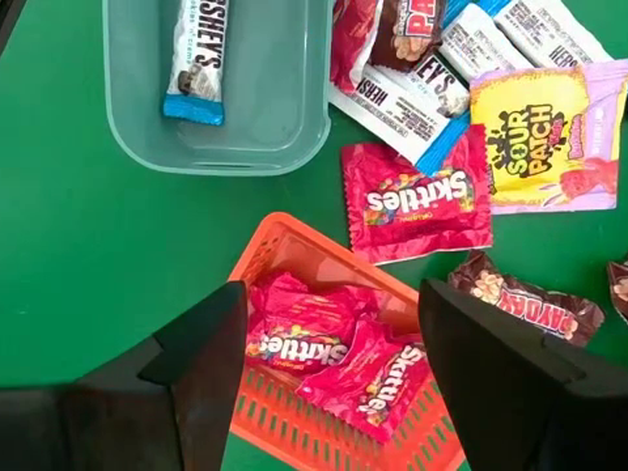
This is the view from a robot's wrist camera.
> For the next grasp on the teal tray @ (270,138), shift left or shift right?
That's left.
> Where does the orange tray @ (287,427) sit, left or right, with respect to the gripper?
I'm going with left.
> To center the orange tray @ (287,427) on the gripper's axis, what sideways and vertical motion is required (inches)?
The gripper should go 0.5 inches left and 5.2 inches down.
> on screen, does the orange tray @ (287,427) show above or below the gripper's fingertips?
The orange tray @ (287,427) appears below the gripper's fingertips in the picture.
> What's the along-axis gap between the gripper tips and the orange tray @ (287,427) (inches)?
3.6 inches more.
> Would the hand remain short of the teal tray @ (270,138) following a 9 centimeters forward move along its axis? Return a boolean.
True
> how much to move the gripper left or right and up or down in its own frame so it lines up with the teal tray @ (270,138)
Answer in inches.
The in-plane displacement from the gripper axis to the teal tray @ (270,138) amounts to 0.9 inches left and 0.9 inches up.
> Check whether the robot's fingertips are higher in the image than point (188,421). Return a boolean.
True.
